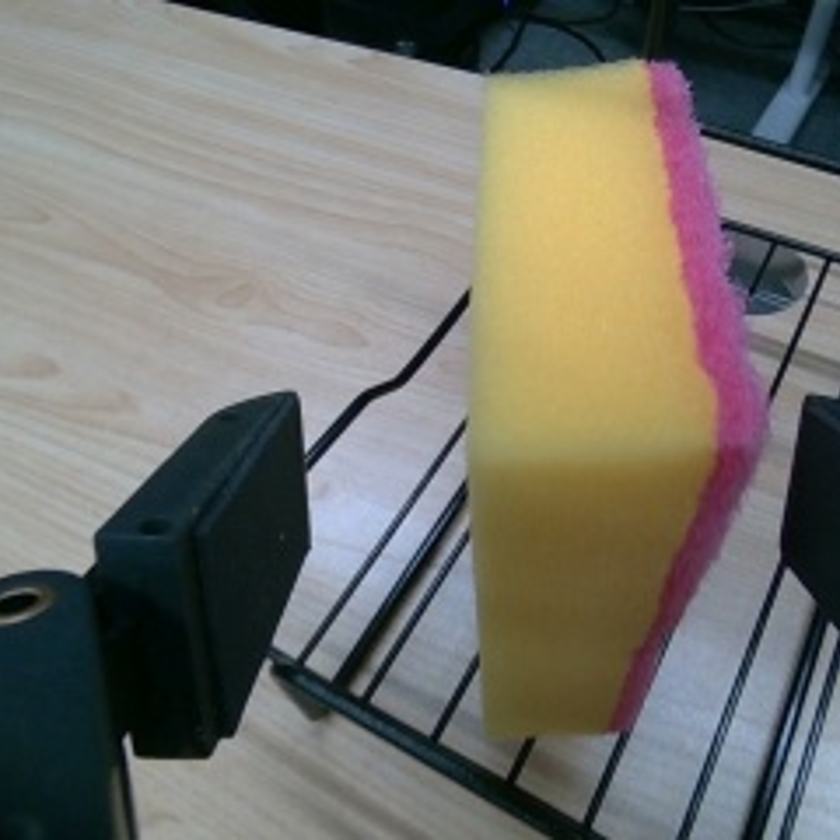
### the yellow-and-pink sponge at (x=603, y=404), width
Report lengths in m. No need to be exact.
Approximately 0.03m.

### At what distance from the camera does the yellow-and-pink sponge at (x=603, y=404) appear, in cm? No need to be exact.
Somewhere near 8cm.

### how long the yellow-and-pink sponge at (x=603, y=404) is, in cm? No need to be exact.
Somewhere around 11cm.

